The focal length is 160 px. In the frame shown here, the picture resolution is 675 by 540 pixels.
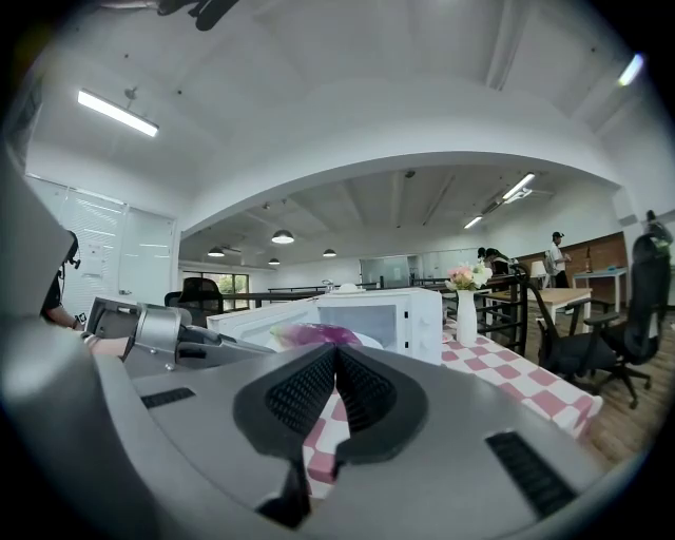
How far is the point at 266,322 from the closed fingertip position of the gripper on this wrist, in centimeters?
31.2

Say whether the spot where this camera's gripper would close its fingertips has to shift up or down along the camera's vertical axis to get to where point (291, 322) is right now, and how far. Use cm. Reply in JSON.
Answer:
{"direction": "down", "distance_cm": 11.1}

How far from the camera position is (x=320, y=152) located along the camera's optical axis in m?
1.50

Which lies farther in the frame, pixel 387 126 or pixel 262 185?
pixel 262 185

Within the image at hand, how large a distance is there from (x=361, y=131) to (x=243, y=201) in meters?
1.66

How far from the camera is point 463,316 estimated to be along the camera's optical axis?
0.58m

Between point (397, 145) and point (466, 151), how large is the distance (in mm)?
670

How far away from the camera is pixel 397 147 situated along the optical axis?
1.25 m

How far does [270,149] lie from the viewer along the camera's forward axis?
175.7 centimetres

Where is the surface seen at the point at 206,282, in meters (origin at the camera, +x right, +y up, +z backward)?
(-1.054, -0.114, -1.056)

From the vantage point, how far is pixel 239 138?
1.95 m

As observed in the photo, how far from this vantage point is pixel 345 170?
1.44 meters

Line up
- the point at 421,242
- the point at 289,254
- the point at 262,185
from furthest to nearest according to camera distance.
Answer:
the point at 289,254 → the point at 421,242 → the point at 262,185

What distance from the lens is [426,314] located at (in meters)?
0.44

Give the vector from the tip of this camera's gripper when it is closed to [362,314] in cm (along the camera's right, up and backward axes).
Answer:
(9.5, -12.0, -46.2)

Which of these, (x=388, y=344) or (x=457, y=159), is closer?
(x=388, y=344)

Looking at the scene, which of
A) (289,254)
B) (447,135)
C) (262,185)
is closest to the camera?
(447,135)

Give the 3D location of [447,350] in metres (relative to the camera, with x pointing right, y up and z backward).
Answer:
(0.437, -0.332, -0.522)

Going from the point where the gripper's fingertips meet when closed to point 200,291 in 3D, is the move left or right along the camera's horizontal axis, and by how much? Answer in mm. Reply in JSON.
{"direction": "left", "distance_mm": 1050}

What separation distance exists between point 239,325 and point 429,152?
1.78m

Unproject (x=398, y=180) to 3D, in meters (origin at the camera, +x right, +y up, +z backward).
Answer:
(1.419, 2.072, -3.390)

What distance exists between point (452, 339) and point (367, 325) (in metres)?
0.45

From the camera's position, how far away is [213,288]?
43.88 inches

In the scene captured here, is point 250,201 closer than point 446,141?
No

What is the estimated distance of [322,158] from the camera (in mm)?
1480

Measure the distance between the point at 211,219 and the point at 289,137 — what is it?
173.6 cm

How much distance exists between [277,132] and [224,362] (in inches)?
104.98
